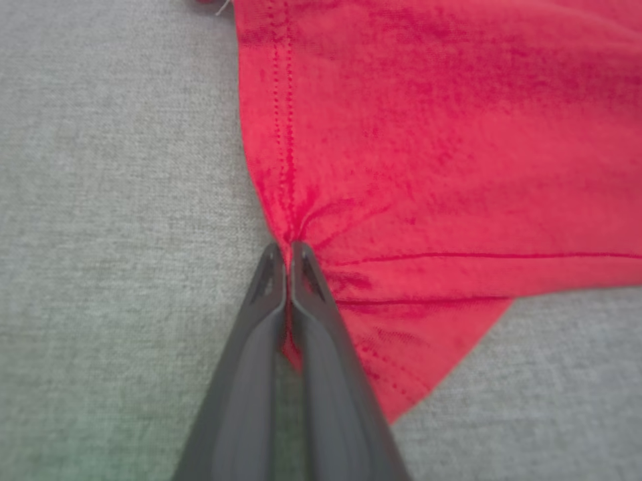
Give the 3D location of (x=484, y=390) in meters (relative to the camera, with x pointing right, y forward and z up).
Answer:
(0.042, 0.089, -0.039)

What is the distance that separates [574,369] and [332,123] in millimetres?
103

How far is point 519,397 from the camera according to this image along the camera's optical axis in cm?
8.9

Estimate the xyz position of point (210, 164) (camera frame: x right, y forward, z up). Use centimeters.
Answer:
(-3.7, 10.7, 2.6)

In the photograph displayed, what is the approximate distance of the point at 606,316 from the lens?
10.2cm

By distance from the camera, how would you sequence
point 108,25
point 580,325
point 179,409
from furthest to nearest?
1. point 108,25
2. point 580,325
3. point 179,409

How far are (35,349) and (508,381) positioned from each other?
0.123 meters

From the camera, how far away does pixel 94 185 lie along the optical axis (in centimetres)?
9.7

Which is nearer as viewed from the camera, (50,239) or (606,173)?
(50,239)

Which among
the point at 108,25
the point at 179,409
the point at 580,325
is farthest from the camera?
the point at 108,25

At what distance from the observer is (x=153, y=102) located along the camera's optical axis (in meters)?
0.116

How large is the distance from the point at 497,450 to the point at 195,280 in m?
0.089

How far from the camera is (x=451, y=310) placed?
97 mm

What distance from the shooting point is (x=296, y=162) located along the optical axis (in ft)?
0.348

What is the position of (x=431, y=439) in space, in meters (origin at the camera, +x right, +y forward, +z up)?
(0.027, 0.083, -0.049)

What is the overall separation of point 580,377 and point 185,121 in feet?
0.479

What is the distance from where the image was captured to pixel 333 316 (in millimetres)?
75

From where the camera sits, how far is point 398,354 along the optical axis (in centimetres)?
8.9

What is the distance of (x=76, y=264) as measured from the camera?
0.284 ft

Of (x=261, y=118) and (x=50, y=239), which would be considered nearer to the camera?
(x=50, y=239)

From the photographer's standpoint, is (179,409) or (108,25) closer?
(179,409)

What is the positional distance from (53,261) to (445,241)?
0.114 m

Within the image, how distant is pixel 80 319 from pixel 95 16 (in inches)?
5.67
